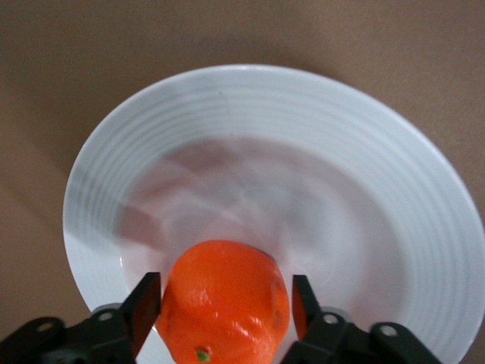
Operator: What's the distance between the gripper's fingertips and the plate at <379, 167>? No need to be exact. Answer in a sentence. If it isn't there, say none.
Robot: The plate at <379, 167> is located 10 cm from the end effector's fingertips.
